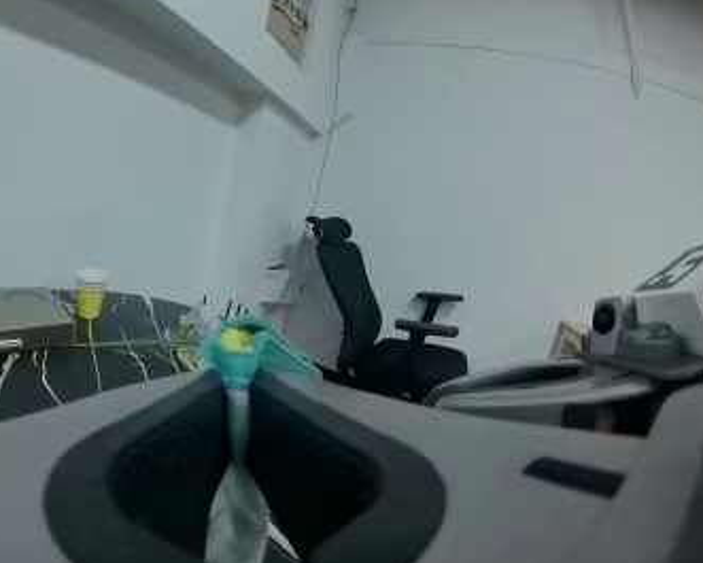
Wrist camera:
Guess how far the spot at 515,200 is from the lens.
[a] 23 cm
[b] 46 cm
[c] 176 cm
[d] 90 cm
c
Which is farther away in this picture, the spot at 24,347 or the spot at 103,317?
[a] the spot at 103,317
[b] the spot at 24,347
a
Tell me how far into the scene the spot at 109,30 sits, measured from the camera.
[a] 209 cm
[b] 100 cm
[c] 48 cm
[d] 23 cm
c
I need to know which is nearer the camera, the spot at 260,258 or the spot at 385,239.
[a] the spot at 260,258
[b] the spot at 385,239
a
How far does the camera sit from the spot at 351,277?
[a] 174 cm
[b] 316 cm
a
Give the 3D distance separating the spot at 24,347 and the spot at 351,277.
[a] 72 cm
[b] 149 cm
b
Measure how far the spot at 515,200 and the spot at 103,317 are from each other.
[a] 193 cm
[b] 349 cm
a
